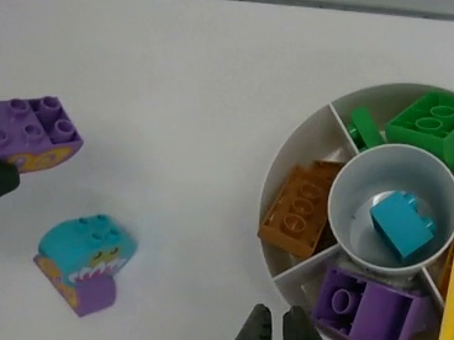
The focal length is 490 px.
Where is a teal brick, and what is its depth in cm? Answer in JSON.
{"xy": [401, 222], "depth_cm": 25.4}
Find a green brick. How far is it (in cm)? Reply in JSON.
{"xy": [434, 123], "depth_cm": 24.7}
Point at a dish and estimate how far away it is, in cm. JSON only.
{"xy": [284, 164], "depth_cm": 27.4}
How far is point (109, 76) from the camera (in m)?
0.419
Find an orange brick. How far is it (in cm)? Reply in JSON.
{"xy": [302, 205], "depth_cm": 26.8}
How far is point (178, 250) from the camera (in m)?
0.381
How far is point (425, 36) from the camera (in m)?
0.363
